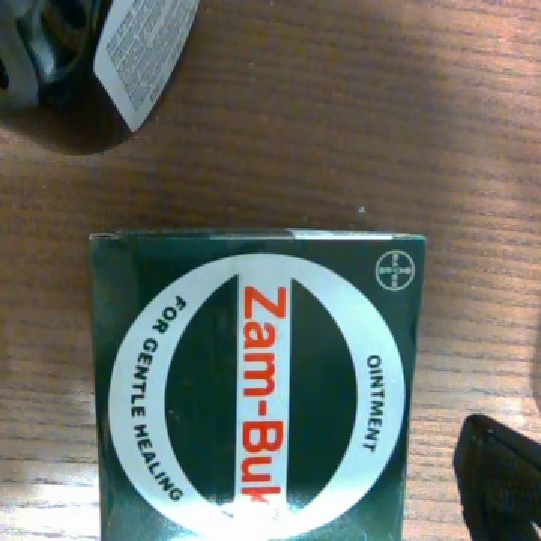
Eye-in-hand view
Prompt: To reach the dark bottle, which way would the green Zam-Buk box @ <256, 323> need to slide across the image, right or left?
Response: left

Prompt: To bring the dark bottle over to the green Zam-Buk box @ <256, 323>, does the robot need to move it down or up in the image?
Response: down

Prompt: Versus the green Zam-Buk box @ <256, 323>, is the dark bottle closer or farther in camera depth?
Response: closer

